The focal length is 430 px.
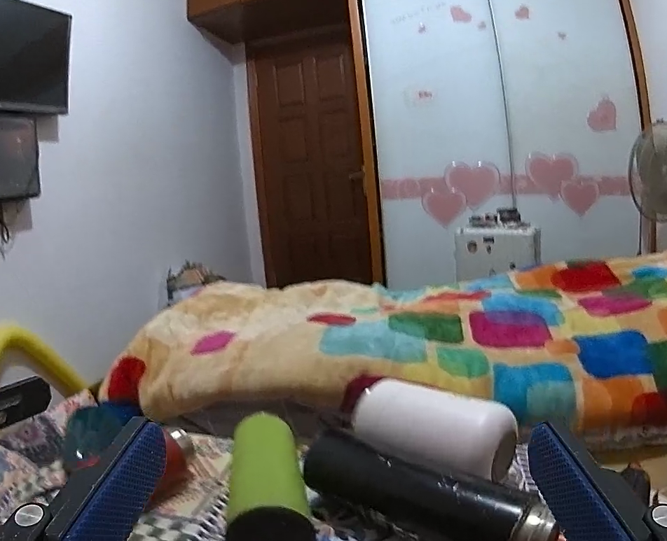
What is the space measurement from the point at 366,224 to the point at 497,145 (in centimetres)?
106.5

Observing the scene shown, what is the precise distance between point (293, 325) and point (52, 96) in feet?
4.218

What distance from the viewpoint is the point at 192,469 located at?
0.405 meters

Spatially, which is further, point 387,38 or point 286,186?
point 286,186

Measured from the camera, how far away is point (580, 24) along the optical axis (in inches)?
68.32

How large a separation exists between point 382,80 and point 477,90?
0.491m

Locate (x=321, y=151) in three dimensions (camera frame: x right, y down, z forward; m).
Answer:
(-0.083, -0.793, 2.813)

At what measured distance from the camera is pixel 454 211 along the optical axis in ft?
6.982

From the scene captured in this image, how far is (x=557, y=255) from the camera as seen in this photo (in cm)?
199.6

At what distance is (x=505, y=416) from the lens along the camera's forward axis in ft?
1.017

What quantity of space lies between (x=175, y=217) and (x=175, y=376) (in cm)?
161.1

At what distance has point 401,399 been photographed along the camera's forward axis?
35.8 cm

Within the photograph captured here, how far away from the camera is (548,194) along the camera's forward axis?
1966mm

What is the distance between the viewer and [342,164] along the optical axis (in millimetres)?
2789

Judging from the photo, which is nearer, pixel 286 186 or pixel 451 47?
pixel 451 47

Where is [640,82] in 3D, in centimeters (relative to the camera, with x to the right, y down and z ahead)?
(158.6, -102.4, 169.0)

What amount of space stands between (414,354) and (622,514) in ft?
2.081

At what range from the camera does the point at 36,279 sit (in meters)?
1.269

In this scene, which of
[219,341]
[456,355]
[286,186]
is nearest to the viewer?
[456,355]

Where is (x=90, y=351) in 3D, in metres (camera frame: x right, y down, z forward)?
(-0.971, 0.305, 1.508)

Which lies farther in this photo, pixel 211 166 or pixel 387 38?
pixel 211 166

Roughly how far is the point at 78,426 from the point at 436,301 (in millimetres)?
749

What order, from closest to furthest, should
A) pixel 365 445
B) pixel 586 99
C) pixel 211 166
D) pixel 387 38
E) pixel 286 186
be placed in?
pixel 365 445
pixel 586 99
pixel 387 38
pixel 211 166
pixel 286 186
